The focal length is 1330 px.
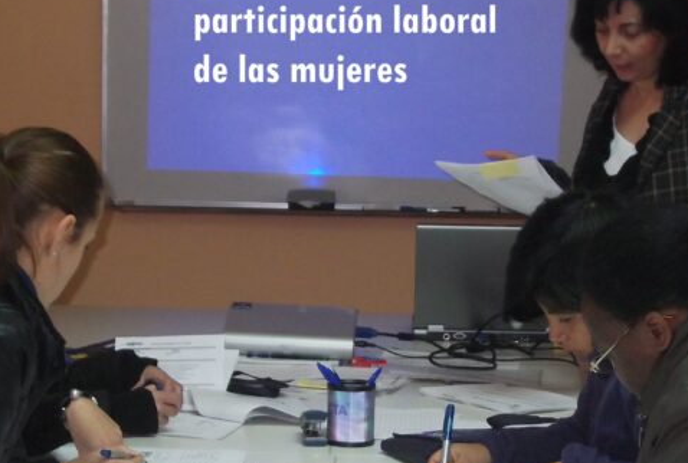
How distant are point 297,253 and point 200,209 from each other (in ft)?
1.30

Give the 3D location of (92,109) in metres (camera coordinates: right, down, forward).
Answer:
(-0.94, -0.45, 4.98)

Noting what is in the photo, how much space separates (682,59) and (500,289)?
79 cm

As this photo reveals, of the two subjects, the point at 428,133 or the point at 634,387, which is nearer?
the point at 634,387

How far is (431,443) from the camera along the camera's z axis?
91.5 inches

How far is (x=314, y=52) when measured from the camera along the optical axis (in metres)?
4.91

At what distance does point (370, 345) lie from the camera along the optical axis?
366cm

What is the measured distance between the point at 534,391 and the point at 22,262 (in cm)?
145

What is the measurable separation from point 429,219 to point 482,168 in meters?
1.97

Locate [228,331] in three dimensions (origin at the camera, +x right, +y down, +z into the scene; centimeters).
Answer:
(-30, 26, 349)

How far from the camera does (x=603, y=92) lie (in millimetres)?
3266

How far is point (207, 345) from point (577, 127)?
88.8 inches

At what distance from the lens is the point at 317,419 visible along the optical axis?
2516mm

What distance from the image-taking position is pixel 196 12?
16.1ft

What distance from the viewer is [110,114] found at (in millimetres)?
4944

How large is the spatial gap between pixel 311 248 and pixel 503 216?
72 centimetres

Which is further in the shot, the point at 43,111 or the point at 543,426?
the point at 43,111

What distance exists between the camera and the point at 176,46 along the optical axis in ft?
16.2

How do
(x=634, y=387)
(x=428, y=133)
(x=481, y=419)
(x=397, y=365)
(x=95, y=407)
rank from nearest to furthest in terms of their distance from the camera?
1. (x=634, y=387)
2. (x=95, y=407)
3. (x=481, y=419)
4. (x=397, y=365)
5. (x=428, y=133)

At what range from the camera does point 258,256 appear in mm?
4991

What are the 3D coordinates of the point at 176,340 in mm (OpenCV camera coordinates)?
(-386, 250, 3054)

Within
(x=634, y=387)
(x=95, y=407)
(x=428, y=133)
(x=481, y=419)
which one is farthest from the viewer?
(x=428, y=133)

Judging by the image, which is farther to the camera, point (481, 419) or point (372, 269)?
point (372, 269)
